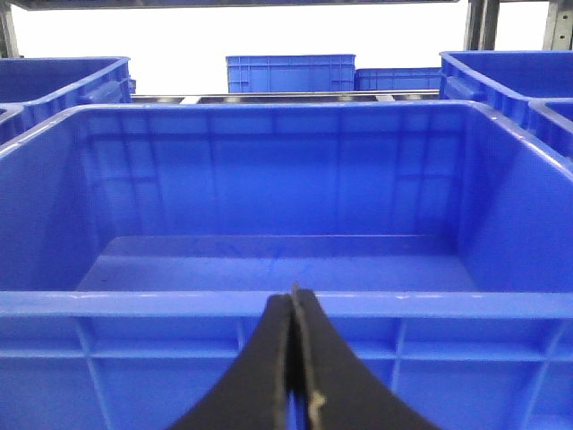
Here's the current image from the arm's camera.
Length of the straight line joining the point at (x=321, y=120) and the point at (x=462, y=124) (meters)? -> 0.146 meters
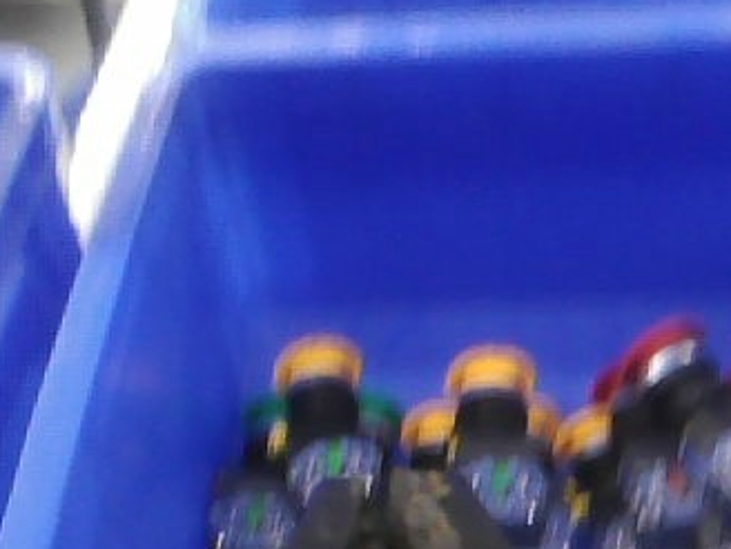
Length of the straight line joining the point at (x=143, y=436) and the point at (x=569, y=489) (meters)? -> 0.179 meters
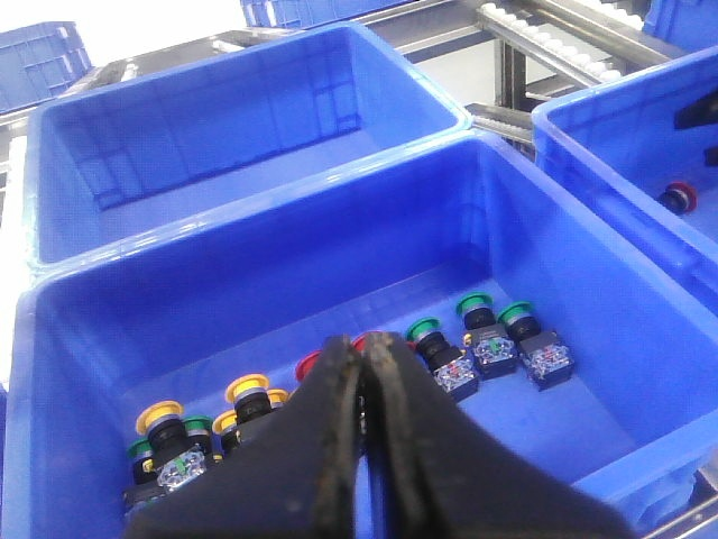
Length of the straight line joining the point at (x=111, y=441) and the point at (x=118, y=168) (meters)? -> 0.402 meters
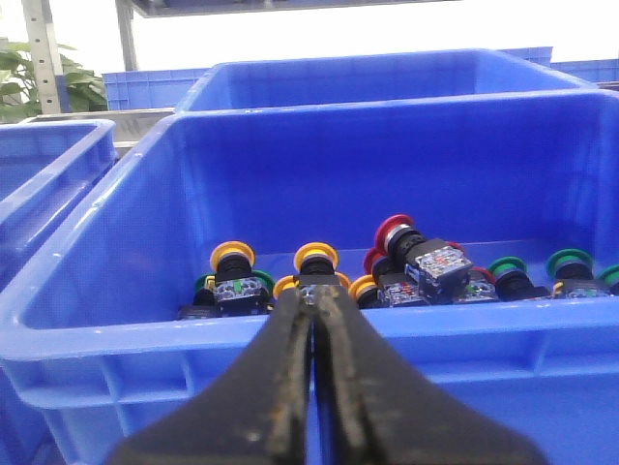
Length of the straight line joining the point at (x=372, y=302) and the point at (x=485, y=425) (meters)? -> 0.337 meters
